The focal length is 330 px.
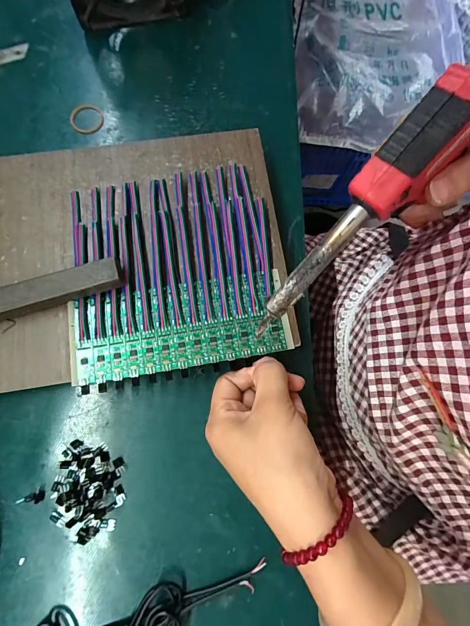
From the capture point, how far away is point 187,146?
28.9 cm

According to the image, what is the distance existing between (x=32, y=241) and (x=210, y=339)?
0.165 meters

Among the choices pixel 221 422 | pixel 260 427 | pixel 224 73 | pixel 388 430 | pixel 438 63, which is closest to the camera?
pixel 260 427

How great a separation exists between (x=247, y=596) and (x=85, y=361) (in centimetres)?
20.7

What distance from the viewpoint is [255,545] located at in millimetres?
243

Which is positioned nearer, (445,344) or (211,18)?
(445,344)

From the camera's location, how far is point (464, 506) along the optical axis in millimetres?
243

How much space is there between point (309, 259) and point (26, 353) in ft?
0.717

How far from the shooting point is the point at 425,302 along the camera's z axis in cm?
24.9

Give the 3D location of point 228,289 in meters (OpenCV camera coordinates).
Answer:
(-0.005, -0.019, 0.259)

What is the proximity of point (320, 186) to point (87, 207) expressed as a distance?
0.912 m

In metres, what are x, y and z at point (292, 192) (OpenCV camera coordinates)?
(0.056, -0.118, 0.319)

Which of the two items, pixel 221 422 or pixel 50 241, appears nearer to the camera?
pixel 221 422

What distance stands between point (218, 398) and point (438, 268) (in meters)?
0.185

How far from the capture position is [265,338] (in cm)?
25.1

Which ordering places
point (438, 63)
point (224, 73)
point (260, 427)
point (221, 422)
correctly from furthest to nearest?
point (438, 63) → point (224, 73) → point (221, 422) → point (260, 427)

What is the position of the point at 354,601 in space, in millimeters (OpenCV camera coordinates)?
(59, 144, 163)

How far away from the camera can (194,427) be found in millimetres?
266

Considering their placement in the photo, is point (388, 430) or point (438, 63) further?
point (438, 63)

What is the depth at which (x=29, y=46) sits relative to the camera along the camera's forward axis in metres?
0.346

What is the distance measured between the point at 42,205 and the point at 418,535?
0.463m

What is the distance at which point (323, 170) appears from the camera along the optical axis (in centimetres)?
95.2

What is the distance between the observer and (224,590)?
0.235 meters
